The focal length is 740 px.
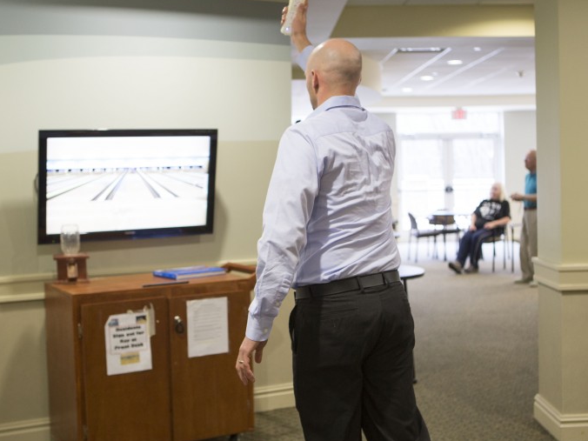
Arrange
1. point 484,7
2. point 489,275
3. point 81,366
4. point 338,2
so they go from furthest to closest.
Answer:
point 489,275
point 484,7
point 338,2
point 81,366

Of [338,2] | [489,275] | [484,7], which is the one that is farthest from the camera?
[489,275]

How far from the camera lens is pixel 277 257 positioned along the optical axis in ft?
7.35

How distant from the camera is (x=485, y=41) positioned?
287 inches

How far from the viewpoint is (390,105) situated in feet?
48.4

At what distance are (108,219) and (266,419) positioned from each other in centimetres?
157

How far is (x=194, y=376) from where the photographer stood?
13.1 feet

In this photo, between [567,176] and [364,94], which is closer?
[567,176]

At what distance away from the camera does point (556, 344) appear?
13.4 feet

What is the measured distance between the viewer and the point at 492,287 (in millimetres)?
9511

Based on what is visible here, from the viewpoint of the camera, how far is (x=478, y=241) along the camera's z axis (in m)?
10.9

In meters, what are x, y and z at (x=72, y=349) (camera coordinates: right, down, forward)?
(-1.11, 0.65, 3.72)

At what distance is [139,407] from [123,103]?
175 centimetres

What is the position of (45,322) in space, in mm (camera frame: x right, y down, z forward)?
(-1421, 581, 4230)

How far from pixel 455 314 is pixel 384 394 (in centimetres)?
552

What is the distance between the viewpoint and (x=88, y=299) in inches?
147

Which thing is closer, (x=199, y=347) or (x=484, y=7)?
(x=199, y=347)

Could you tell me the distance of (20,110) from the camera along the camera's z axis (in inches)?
162

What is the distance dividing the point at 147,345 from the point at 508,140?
44.8 feet

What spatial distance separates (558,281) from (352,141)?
2108 millimetres

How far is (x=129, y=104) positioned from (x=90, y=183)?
1.89ft

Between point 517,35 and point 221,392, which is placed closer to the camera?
point 221,392

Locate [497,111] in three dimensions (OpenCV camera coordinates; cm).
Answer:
(449, -240, 1623)
